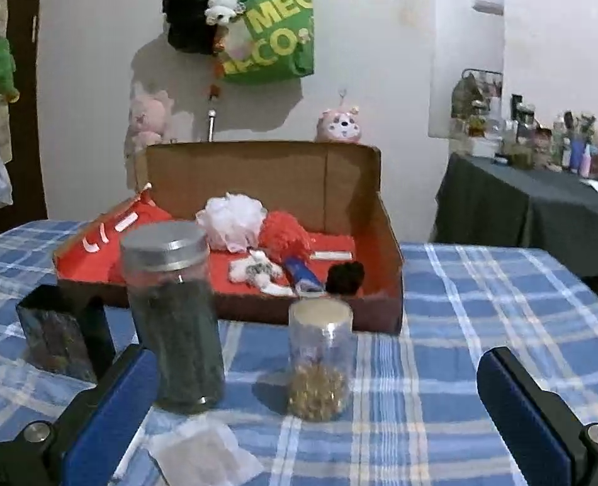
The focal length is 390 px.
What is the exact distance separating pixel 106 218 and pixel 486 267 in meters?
0.508

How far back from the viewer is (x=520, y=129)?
1121 mm

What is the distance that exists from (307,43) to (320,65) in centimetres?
18.7

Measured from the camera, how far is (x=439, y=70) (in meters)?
1.285

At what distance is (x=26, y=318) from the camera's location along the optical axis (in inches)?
9.92

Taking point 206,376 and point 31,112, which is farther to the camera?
point 31,112

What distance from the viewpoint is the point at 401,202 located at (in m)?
1.477

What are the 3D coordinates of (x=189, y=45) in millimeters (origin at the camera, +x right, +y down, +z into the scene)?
(-396, -702, 1221)

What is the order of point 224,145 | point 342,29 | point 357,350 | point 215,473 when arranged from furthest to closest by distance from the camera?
point 342,29 > point 224,145 > point 357,350 > point 215,473

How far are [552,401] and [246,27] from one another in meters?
1.311

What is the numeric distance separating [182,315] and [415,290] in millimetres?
281

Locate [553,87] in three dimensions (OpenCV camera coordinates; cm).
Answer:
(102.4, -63.2, 123.3)

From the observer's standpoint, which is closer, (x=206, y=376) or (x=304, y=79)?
(x=206, y=376)

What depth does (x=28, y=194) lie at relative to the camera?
149.1cm

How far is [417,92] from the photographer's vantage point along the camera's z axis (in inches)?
52.19

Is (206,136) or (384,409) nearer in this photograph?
(384,409)

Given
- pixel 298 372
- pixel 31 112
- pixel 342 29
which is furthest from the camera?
pixel 31 112

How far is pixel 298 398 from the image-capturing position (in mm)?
248

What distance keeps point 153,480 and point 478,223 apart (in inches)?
42.74

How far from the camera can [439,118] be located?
1.349 meters

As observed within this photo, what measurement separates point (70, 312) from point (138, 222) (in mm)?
298

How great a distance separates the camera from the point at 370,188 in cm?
55.3

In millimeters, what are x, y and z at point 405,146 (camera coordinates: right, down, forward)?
(402, -363, 1401)
